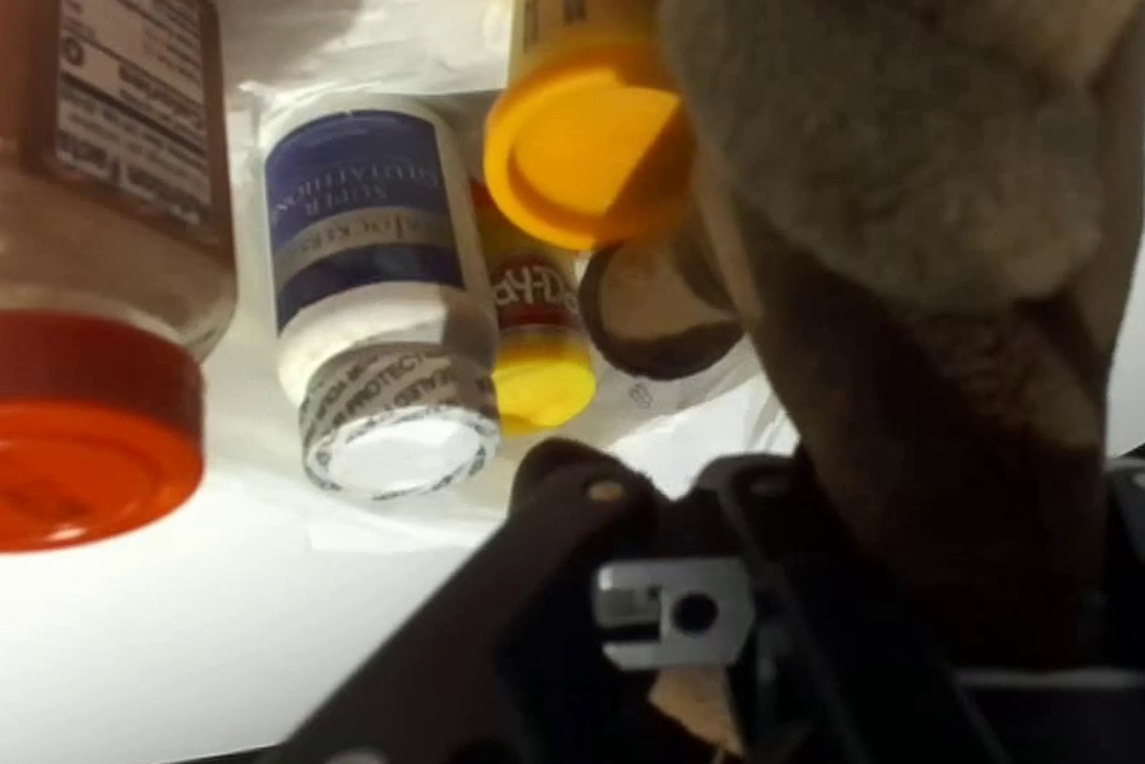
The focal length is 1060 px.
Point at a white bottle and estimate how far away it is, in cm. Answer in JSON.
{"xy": [371, 242], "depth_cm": 21.8}
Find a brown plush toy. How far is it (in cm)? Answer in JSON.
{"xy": [925, 83], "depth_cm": 10.3}
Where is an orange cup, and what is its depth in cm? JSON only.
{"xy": [590, 144], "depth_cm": 19.9}
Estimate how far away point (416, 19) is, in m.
0.226
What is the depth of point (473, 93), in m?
0.249
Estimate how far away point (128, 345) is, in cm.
14.2
